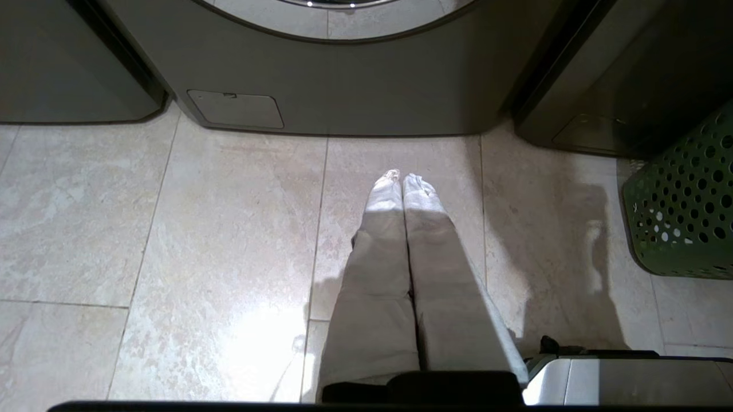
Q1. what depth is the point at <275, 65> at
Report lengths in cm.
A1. About 59.1 centimeters from the camera.

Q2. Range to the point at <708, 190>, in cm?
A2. It's roughly 54.8 centimeters from the lens.

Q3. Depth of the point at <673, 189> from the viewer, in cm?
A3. That's 61.8 centimeters.

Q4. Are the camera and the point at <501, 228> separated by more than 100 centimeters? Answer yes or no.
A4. no

